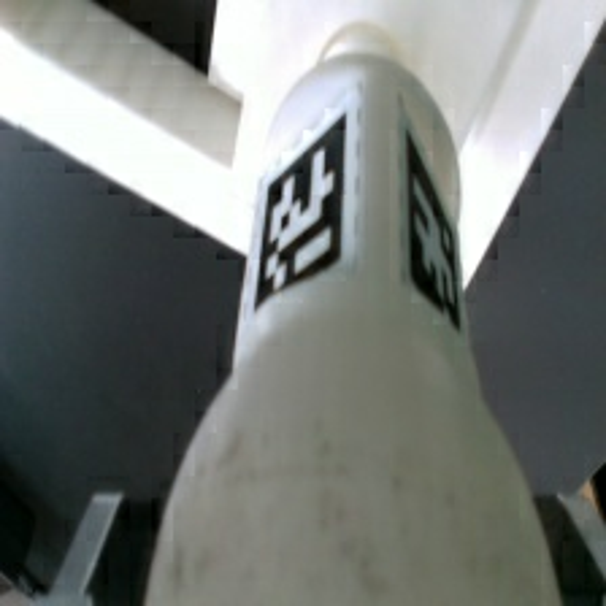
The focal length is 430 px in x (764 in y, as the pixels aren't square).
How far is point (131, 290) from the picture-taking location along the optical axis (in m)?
0.224

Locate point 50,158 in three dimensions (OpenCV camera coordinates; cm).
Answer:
(-11.6, -3.6, 19.4)

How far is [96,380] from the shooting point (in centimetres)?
25.5

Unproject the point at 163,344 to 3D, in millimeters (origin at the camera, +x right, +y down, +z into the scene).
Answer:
(-80, 15, 239)

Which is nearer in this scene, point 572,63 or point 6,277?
point 572,63

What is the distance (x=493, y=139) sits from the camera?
143mm

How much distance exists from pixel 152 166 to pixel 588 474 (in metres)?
0.268

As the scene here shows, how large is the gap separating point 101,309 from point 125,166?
0.293ft

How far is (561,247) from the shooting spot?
0.650 feet

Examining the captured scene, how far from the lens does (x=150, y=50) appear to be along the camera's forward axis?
0.165 m

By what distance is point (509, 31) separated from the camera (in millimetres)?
133

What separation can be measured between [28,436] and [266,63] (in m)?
0.231

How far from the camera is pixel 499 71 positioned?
13.6 cm

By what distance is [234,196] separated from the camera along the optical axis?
0.161 metres

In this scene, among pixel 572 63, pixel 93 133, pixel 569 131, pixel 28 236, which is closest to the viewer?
pixel 572 63

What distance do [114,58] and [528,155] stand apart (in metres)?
0.146

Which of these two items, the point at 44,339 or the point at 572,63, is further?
the point at 44,339

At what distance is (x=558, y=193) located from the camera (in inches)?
7.36

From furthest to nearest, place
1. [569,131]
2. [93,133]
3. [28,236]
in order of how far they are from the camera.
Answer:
[28,236] → [569,131] → [93,133]

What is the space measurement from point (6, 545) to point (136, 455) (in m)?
0.107

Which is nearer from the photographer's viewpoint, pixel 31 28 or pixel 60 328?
pixel 31 28

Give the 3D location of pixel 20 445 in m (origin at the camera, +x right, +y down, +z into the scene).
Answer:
(-0.191, 0.055, 0.285)
